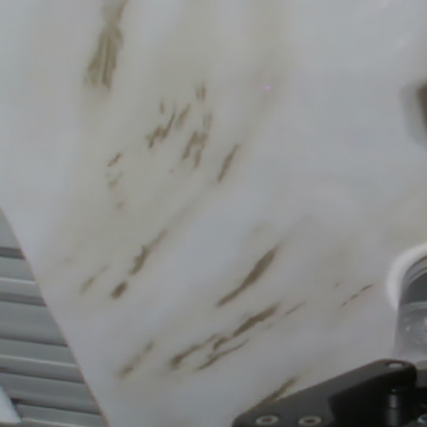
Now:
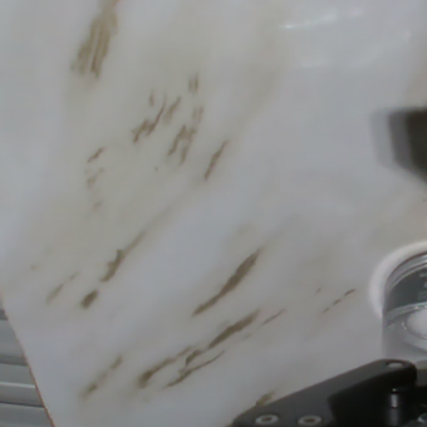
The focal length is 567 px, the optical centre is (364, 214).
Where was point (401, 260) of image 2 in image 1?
[417, 258]
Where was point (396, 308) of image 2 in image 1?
[409, 304]
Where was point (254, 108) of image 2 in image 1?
[262, 112]
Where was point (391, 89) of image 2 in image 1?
[399, 91]
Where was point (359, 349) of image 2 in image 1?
[380, 341]
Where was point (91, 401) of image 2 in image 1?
[129, 380]
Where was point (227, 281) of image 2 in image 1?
[248, 276]
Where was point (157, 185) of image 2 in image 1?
[174, 186]
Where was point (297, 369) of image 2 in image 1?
[319, 358]
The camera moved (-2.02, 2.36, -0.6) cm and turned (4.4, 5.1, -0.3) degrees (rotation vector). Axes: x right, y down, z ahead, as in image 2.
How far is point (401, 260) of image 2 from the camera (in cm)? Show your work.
Same point in image 1: (417, 258)
Lens distortion: small
Corrected for the turn = (417, 258) rotated by (-4.4, -5.1, 0.3) degrees = (366, 302)
Parallax in y = 302 - 260 = 42 px
Pixels from centre = 302 - 214 = 88 px
Depth = (focal length * move down - pixels from centre * move ahead) / parallax = (567 * 2.36 - 88 * (-0.6)) / 42 = (1338.12 - (-52.8)) / 42 = 1390.92 / 42 = 33.1 cm
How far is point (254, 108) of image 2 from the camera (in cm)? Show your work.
Same point in image 1: (262, 112)
Lens distortion: small
Corrected for the turn = (262, 112) rotated by (-4.4, -5.1, 0.3) degrees = (211, 154)
Parallax in y = 154 - 108 = 46 px
Pixels from centre = 154 - 214 = -60 px
Depth = (focal length * move down - pixels from centre * move ahead) / parallax = (567 * 2.36 - (-60) * (-0.6)) / 46 = (1338.12 - 36) / 46 = 1302.12 / 46 = 28.3 cm
